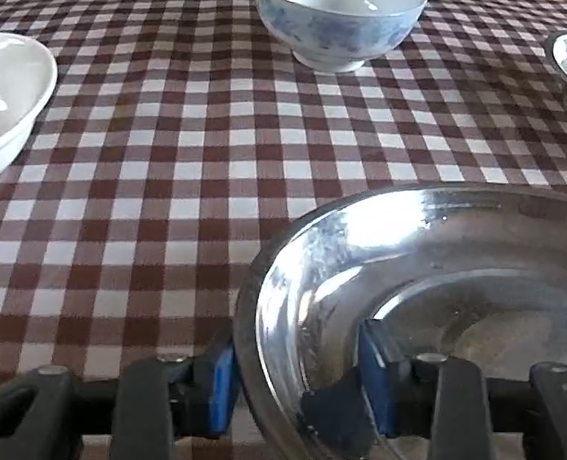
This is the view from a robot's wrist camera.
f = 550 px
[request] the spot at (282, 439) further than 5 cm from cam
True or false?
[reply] True.
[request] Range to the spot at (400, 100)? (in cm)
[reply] About 36.7 cm.
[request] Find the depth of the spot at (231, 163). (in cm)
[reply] About 30.3 cm.
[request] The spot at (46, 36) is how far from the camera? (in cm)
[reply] About 40.9 cm.
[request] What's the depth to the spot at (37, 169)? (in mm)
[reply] About 292 mm.
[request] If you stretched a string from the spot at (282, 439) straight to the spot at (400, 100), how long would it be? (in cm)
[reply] About 29.9 cm.
